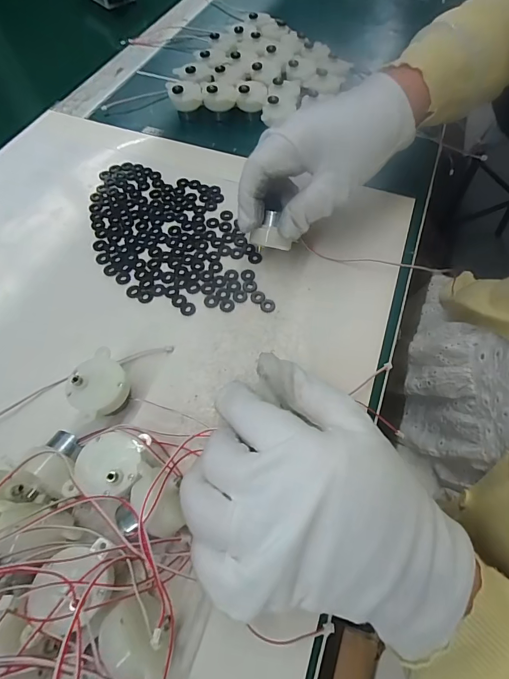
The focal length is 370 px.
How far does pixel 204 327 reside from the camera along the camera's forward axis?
269 mm

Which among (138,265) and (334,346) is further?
(138,265)

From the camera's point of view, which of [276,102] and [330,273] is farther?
[276,102]

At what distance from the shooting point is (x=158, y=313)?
0.275m

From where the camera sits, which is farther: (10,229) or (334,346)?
(10,229)

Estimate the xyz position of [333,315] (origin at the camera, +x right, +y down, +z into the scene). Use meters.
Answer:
(0.058, -0.018, 0.265)

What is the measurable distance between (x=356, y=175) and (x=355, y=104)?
5.0cm

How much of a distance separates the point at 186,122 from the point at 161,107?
4.0 centimetres

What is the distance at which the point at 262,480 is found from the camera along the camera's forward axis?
17.4cm

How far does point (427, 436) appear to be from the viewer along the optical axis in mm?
332

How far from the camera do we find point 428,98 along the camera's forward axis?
24.5 cm

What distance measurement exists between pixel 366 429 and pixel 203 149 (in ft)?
0.986

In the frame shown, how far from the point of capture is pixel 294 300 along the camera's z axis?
0.896 ft

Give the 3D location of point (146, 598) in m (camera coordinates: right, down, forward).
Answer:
(-0.047, 0.116, 0.183)

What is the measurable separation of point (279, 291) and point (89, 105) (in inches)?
12.08

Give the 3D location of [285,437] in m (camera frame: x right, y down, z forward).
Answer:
(0.016, 0.046, 0.180)

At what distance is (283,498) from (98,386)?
4.92 inches

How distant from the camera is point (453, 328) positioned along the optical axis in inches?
12.52

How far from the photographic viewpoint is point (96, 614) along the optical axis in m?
0.174

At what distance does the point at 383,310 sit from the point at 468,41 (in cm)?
19.6

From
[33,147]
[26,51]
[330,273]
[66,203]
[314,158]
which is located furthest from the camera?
[26,51]

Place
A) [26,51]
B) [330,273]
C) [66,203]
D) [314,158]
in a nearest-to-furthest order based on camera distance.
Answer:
[314,158] < [330,273] < [66,203] < [26,51]

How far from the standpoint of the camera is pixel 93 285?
288 mm
